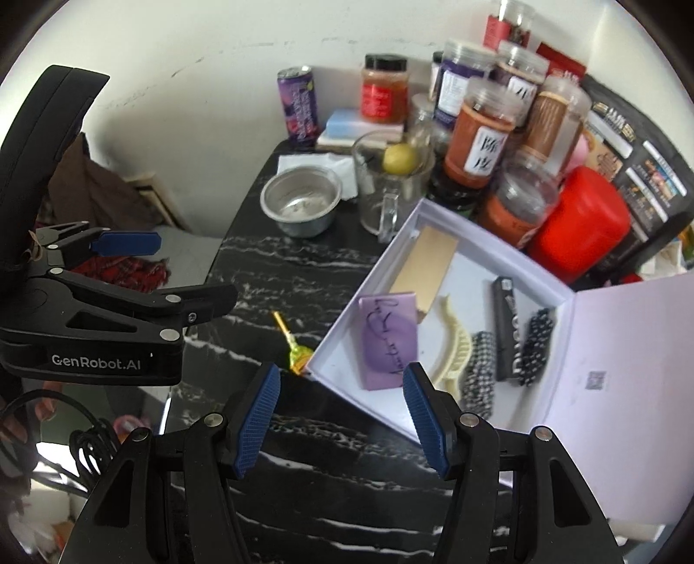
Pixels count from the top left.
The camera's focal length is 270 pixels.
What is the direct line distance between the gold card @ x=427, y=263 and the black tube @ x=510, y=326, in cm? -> 11.5 cm
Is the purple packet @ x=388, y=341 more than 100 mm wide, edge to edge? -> no
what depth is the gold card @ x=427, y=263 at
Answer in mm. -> 265 mm
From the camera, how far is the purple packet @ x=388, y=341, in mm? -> 235 mm
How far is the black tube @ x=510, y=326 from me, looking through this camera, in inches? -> 9.7 in
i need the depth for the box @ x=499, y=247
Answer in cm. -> 26.2 cm
